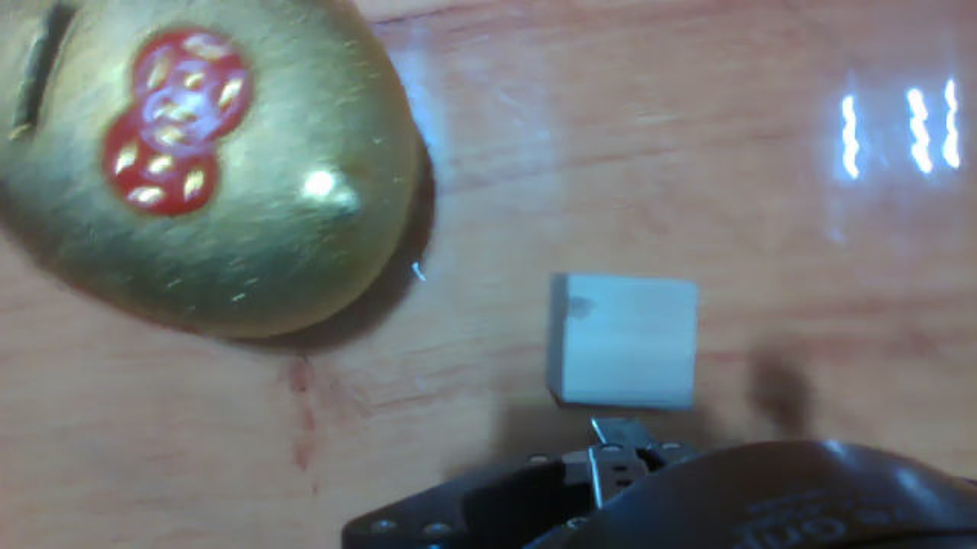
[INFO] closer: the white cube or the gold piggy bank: The gold piggy bank
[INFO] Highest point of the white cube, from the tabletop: 4.9 cm
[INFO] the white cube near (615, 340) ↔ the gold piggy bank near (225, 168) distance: 14.9 cm
